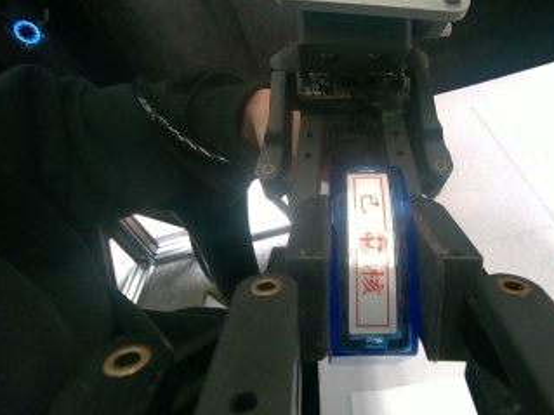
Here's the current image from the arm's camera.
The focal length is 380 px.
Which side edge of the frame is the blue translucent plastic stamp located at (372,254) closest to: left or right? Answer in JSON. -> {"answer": "right"}
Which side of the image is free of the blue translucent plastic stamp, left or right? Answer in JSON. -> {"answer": "left"}
